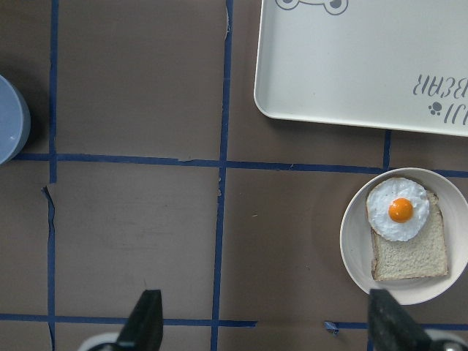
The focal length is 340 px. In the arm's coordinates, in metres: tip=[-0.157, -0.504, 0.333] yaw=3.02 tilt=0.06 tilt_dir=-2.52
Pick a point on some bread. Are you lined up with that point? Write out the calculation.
Bread: pixel (418, 257)
Going straight down, the gripper lands at: (235, 200)
Error right in the image ≈ 0.268 m
Error up in the image ≈ -0.086 m
Image right, in the arm's axes = (cos(yaw), sin(yaw)) = (cos(3.02), sin(3.02)) = (-0.993, 0.121)
Image up, in the arm's axes = (-sin(yaw), cos(yaw)) = (-0.121, -0.993)
Move = error right * image right + error up * image up = 0.268 * (-0.993, 0.121) + (-0.086) * (-0.121, -0.993) = (-0.256, 0.118) m
Target = tip + move = (-0.157, -0.504) + (-0.256, 0.118) = (-0.413, -0.386) m
Distance to move = sqrt((-0.256)^2 + 0.118^2) = 0.282 m
Lined up (within 0.02 m)? 0.282 >= 0.02, so no
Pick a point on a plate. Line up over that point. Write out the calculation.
Plate: pixel (410, 292)
Going straight down, the gripper lands at: (235, 200)
Error right in the image ≈ 0.260 m
Error up in the image ≈ -0.139 m
Image right, in the arm's axes = (cos(yaw), sin(yaw)) = (cos(3.02), sin(3.02)) = (-0.993, 0.121)
Image up, in the arm's axes = (-sin(yaw), cos(yaw)) = (-0.121, -0.993)
Move = error right * image right + error up * image up = 0.260 * (-0.993, 0.121) + (-0.139) * (-0.121, -0.993) = (-0.241, 0.169) m
Target = tip + move = (-0.157, -0.504) + (-0.241, 0.169) = (-0.398, -0.335) m
Distance to move = sqrt((-0.241)^2 + 0.169^2) = 0.294 m
Already lined up (within 0.02 m)? 0.294 >= 0.02, so no
